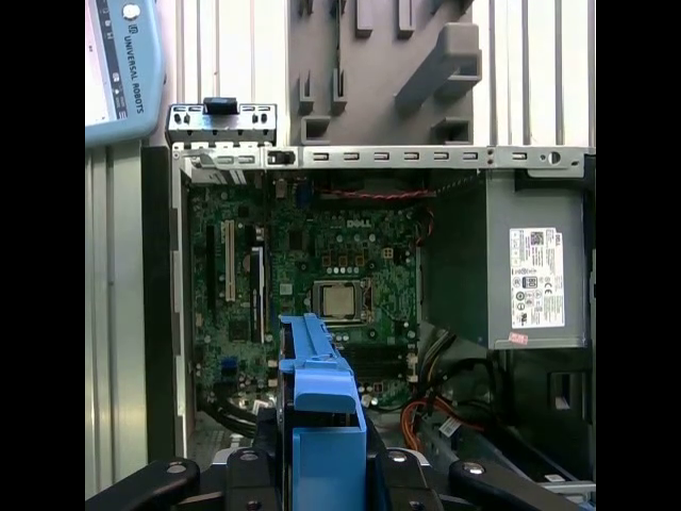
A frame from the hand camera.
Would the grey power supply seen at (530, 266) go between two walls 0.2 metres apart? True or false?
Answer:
true
